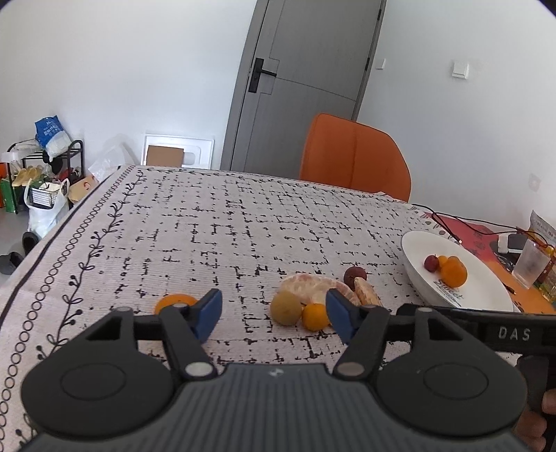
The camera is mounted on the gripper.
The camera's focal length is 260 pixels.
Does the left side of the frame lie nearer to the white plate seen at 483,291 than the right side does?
no
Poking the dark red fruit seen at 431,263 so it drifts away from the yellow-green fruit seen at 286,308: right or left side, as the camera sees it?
left
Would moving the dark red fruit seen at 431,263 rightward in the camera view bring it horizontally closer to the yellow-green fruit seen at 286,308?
no
